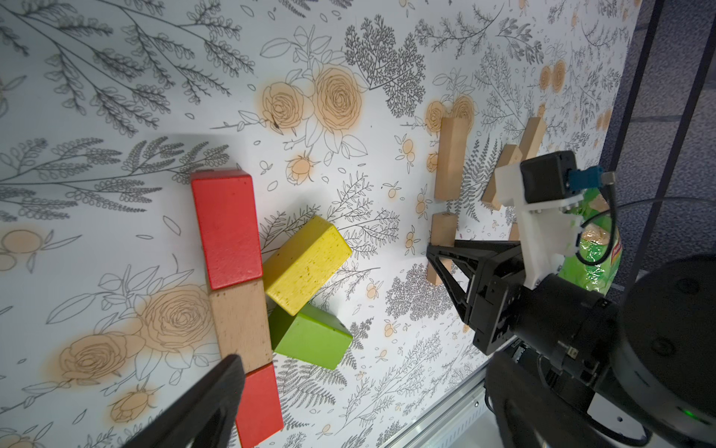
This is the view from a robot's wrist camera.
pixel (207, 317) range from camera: 17cm
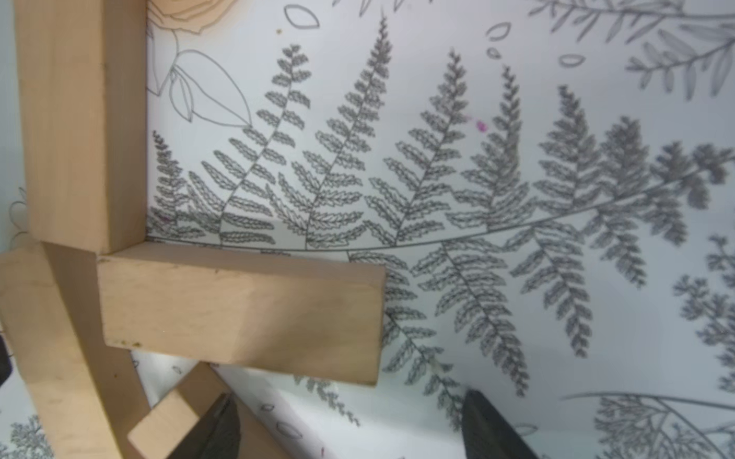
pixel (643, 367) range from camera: 9cm
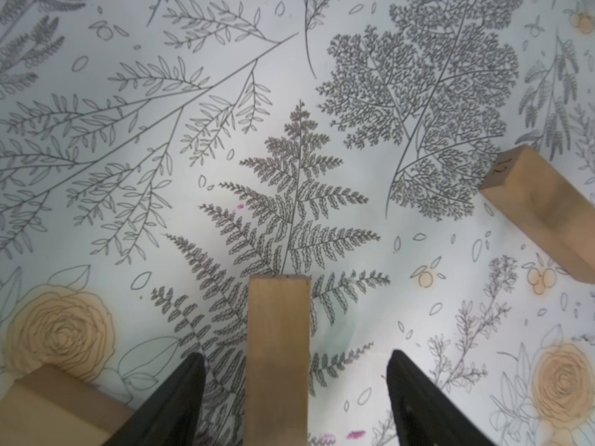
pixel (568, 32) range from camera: 15cm
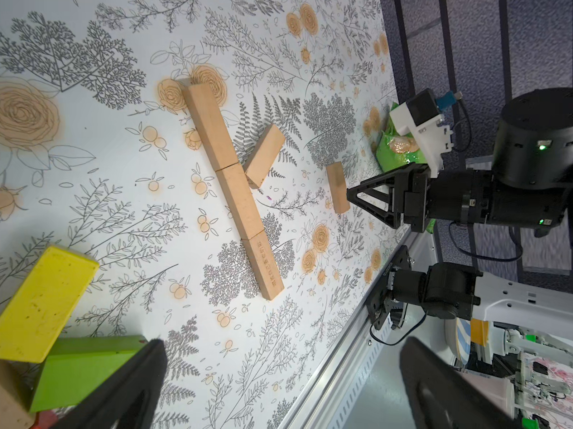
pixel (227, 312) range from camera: 25cm
